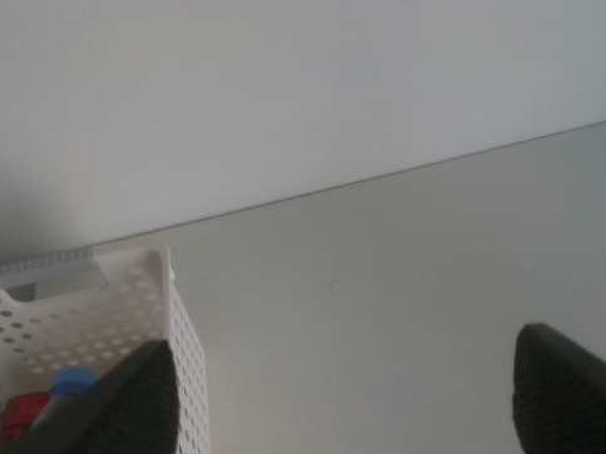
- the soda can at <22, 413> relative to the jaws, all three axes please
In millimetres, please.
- left: 236 millimetres, down: 214 millimetres, forward: 254 millimetres
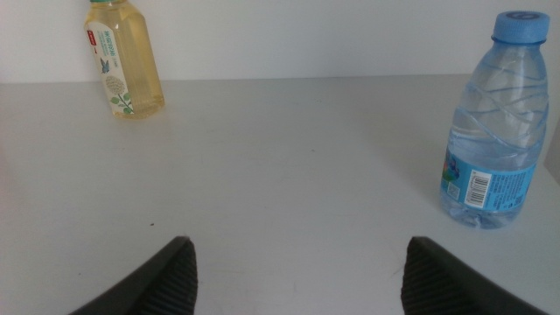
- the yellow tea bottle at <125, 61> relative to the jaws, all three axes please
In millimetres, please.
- left: 200 millimetres, up: 11 millimetres, forward: 402 millimetres
